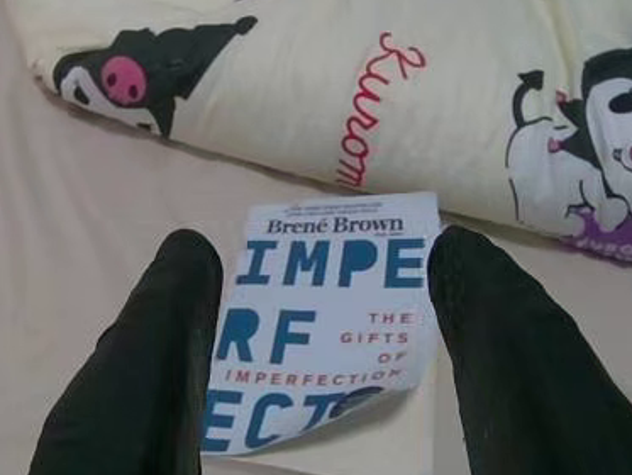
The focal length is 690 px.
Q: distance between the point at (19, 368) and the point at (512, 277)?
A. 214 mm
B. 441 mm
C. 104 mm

B.

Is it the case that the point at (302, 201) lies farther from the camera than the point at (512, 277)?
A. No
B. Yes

B.

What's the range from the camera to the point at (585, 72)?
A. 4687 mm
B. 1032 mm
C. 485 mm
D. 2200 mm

C.

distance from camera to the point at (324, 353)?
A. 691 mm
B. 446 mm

B.

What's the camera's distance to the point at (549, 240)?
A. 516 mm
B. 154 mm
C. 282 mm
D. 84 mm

A.

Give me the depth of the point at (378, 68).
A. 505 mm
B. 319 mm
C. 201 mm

A.

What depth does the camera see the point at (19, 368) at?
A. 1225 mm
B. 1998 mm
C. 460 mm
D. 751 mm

C.

